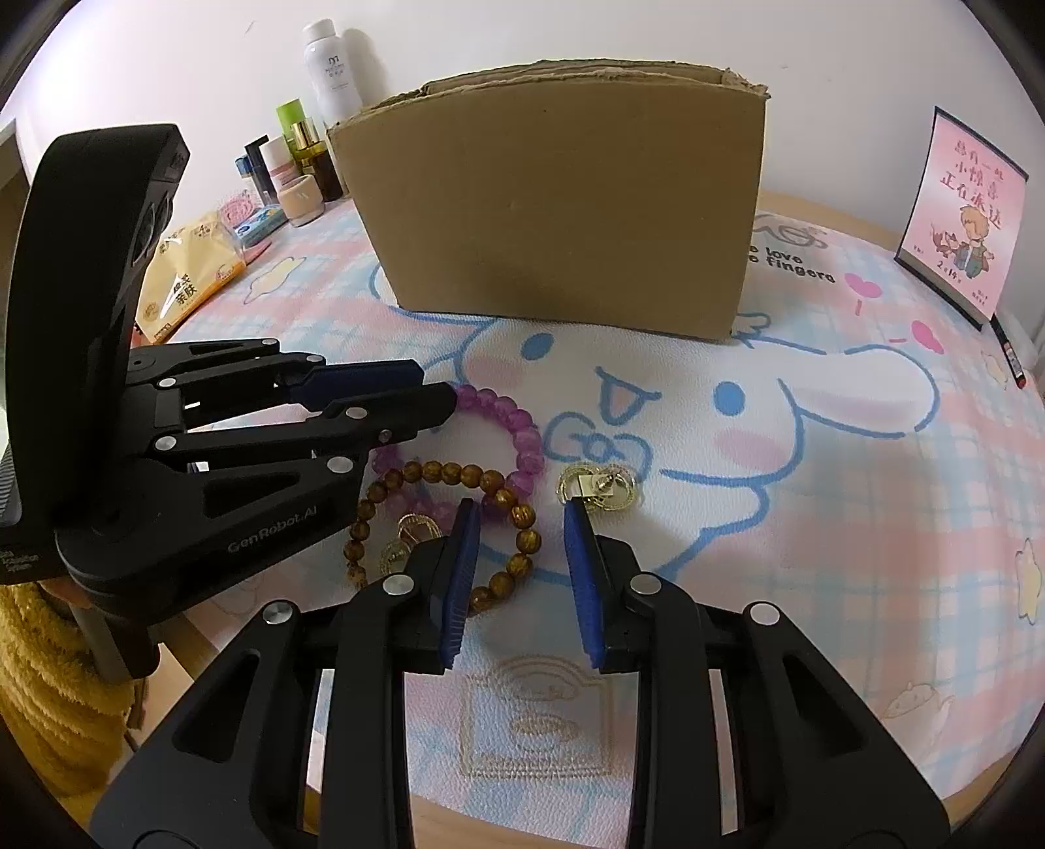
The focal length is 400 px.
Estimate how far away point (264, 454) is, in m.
0.092
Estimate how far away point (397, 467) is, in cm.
15.3
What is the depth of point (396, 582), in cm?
7.6
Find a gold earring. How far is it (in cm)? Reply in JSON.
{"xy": [597, 490], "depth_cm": 13.3}
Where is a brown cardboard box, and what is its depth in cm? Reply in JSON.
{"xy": [556, 208], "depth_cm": 14.0}
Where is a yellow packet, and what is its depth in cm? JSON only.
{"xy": [189, 273], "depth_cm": 26.9}
